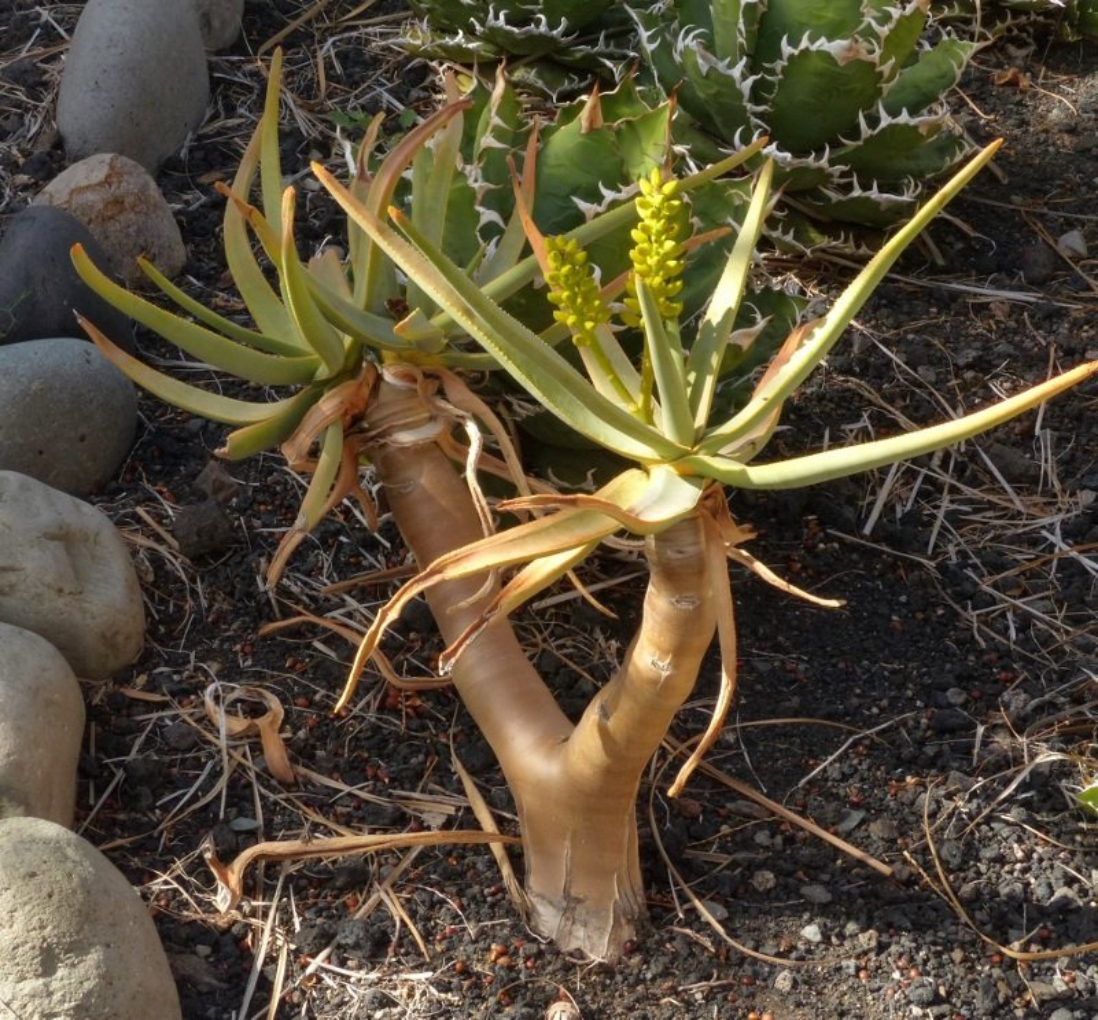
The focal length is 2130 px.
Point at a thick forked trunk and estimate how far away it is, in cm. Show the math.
Position in the image: (535, 726)
Edge pixels: (404, 393), (634, 932)
Size in pixels = √((634 - 404)² + (932 - 393)²) = 586 px
Physical size ≈ 41.2 cm
Distance from the camera = focal length × physical size / size in pixels = 2130 × 41.2 / 586 = 149.8 cm
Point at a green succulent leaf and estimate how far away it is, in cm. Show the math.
Position in the image: (836, 317)
Edge pixels: (715, 452), (995, 142)
Size in pixels = √((995 - 715)² + (452 - 142)²) = 418 px
Physical size ≈ 24.5 cm
Distance from the camera = focal length × physical size / size in pixels = 2130 × 24.5 / 418 = 124.8 cm
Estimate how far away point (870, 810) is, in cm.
159.5
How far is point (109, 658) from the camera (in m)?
1.689
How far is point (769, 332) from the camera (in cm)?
167.1
